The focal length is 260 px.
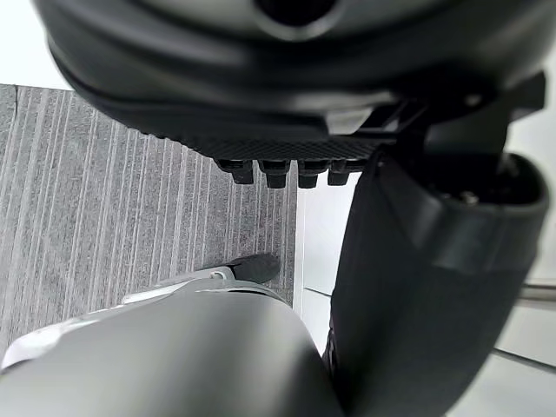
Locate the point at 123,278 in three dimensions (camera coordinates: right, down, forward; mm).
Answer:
(-353, 121, 545)

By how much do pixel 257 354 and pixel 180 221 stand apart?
0.565m

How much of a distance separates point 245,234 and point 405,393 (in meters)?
0.567

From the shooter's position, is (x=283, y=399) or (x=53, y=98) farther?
(x=53, y=98)

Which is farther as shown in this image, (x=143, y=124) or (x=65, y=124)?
(x=65, y=124)

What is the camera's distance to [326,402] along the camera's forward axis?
0.072 meters

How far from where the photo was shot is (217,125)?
0.061 metres

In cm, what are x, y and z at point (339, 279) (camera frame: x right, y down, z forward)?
(1.4, 1.6, 7.3)

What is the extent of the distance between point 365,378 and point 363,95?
0.212 ft

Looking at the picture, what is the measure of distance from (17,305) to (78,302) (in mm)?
111

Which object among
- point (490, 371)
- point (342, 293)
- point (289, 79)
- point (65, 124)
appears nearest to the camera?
point (289, 79)

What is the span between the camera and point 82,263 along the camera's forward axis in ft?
1.740

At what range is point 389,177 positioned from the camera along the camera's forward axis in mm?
51

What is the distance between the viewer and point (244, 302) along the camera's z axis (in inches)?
3.68

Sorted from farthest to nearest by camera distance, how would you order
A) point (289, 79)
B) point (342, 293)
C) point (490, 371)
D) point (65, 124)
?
point (65, 124) → point (490, 371) → point (342, 293) → point (289, 79)

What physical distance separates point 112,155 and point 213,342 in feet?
2.119

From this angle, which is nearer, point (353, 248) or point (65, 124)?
point (353, 248)

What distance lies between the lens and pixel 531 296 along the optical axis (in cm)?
14.4

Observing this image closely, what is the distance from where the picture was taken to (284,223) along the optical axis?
0.639m

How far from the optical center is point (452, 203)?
0.040 metres

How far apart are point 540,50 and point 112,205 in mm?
668

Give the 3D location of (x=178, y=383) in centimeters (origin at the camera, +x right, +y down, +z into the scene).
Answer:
(-2.6, 3.8, 6.0)

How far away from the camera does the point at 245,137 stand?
66mm
